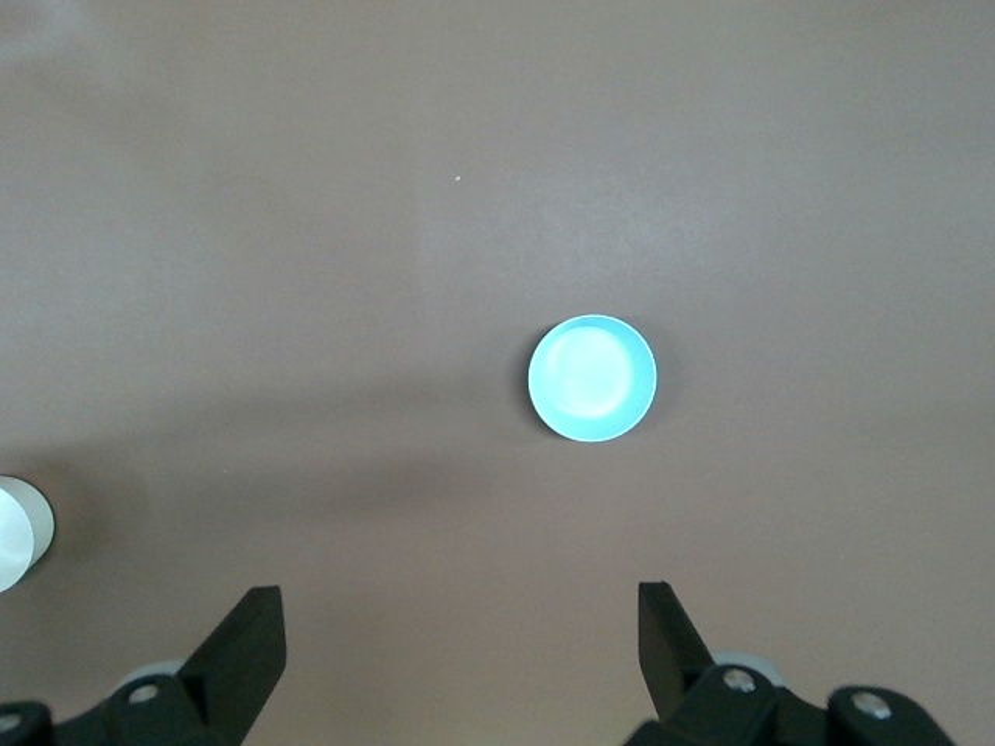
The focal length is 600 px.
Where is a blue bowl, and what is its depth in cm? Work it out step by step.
Position in the image: (593, 369)
Edge pixels: (529, 378), (655, 378)
Span in the image = 655 - 529 = 126 px
Actual span ≈ 12.1 cm
Depth = focal length * actual span / span in the image = 600 * 12.1 / 126 = 57.6 cm
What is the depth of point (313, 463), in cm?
61.6
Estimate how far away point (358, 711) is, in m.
0.653
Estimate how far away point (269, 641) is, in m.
0.141
